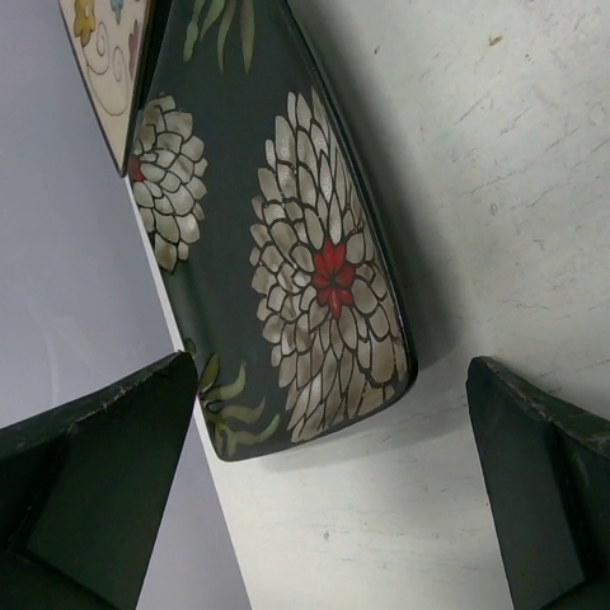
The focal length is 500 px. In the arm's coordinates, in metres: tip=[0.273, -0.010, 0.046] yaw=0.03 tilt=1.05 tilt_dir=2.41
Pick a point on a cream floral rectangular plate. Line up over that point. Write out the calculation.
Cream floral rectangular plate: at (104, 28)
Where the gripper would land: (374, 354)
Error right in the picture ≈ -0.317 m
Error up in the picture ≈ 0.167 m
Picture right, in the arm's axes = (cos(yaw), sin(yaw)) = (cos(0.03), sin(0.03)) = (1.000, 0.030)
Picture up, in the arm's axes = (-sin(yaw), cos(yaw)) = (-0.030, 1.000)
Move = error right × picture right + error up × picture up = -0.317 × (1.000, 0.030) + 0.167 × (-0.030, 1.000) = (-0.322, 0.157) m
Target = tip + move = (0.273, -0.010) + (-0.322, 0.157) = (-0.049, 0.147) m
Distance to move = √((-0.322)² + 0.157²) = 0.358 m
Lined up before the move (within 0.02 m)? 0.358 ≥ 0.02, so no
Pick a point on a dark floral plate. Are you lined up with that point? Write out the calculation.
Dark floral plate: at (250, 196)
Where the gripper would land: (374, 354)
Error right in the picture ≈ -0.098 m
Error up in the picture ≈ 0.048 m
Picture right, in the arm's axes = (cos(yaw), sin(yaw)) = (cos(0.03), sin(0.03)) = (1.000, 0.030)
Picture up, in the arm's axes = (-sin(yaw), cos(yaw)) = (-0.030, 1.000)
Move = error right × picture right + error up × picture up = -0.098 × (1.000, 0.030) + 0.048 × (-0.030, 1.000) = (-0.099, 0.045) m
Target = tip + move = (0.273, -0.010) + (-0.099, 0.045) = (0.174, 0.035) m
Distance to move = √((-0.099)² + 0.045²) = 0.109 m
Lined up (within 0.02 m)? 0.109 ≥ 0.02, so no
